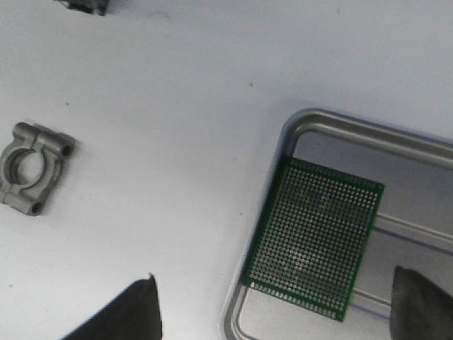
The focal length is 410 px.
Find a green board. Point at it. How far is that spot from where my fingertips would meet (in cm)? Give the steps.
Where the fingertips would meet: at (278, 306), depth ≈ 11.7 cm
Green board: at (315, 223), depth ≈ 24.2 cm
Ahead = object depth - fingertip depth = 24.2 - 11.7 = 12.5 cm
Right of the fingertips ≈ 2.5 cm
Down from the fingertips ≈ -1.4 cm
Distance = sqrt(ahead^2 + right^2 + down^2) = sqrt(12.5^2 + 2.5^2 + (-1.4)^2) = 12.8 cm
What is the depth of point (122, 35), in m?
0.283
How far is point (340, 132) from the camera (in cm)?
24.9
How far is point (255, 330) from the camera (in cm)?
23.9
